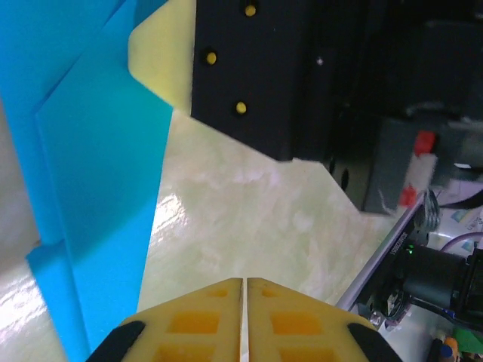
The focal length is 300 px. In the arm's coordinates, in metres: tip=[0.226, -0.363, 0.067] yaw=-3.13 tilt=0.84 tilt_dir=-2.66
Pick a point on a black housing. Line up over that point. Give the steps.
Black housing: pixel (264, 84)
Going straight down, the gripper lands at: (159, 230)
Error right in the picture ≈ 0.005 m
Error up in the picture ≈ 0.059 m
Picture right, in the arm's axes = (cos(yaw), sin(yaw)) = (cos(-3.13), sin(-3.13)) = (-1.000, -0.012)
Picture up, in the arm's axes = (-sin(yaw), cos(yaw)) = (0.012, -1.000)
Move = error right × picture right + error up × picture up = 0.005 × (-1.000, -0.012) + 0.059 × (0.012, -1.000) = (-0.004, -0.059) m
New position = tip + move = (0.226, -0.363) + (-0.004, -0.059) = (0.222, -0.422) m
Length of the move = √((-0.004)² + (-0.059)²) = 0.059 m
Lined up before the move (within 0.02 m)? 0.059 ≥ 0.02, so no
